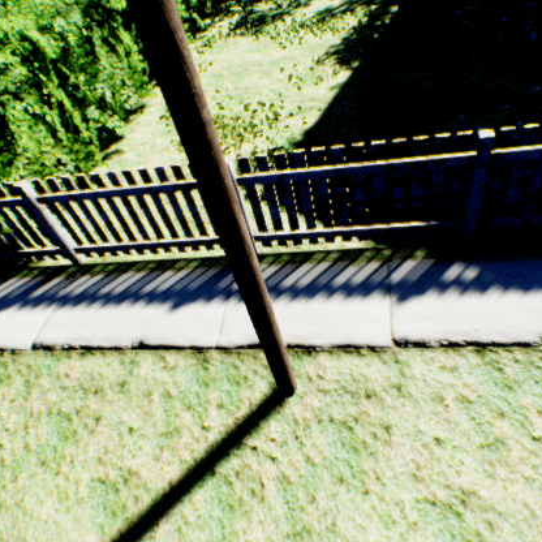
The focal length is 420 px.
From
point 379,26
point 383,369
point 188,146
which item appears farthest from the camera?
point 379,26

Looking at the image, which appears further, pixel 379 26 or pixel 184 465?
pixel 379 26

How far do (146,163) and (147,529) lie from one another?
6.06 metres

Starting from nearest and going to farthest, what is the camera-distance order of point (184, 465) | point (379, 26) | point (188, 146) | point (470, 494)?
point (188, 146) < point (470, 494) < point (184, 465) < point (379, 26)

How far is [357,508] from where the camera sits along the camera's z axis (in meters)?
2.91

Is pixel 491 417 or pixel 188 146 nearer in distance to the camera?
pixel 188 146

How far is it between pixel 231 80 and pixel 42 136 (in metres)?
4.66

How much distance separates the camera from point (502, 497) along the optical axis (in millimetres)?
2762

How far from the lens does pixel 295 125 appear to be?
7.38 metres

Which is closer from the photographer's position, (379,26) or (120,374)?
(120,374)

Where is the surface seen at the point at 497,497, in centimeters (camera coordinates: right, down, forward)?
(160, 160, 277)

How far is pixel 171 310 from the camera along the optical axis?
15.6ft

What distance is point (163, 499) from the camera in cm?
326

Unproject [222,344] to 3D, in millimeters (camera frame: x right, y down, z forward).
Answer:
(-493, 772, 4265)

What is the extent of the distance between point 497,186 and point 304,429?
3.06m

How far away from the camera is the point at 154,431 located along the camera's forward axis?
3710 mm

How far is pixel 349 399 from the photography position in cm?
353

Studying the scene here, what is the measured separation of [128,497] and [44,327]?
8.30 ft

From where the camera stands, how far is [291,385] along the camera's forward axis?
11.7ft

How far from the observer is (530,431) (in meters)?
3.03

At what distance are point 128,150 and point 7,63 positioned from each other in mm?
2478

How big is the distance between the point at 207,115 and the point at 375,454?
2.70 m

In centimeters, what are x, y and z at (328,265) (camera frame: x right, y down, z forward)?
(67, -5, 475)
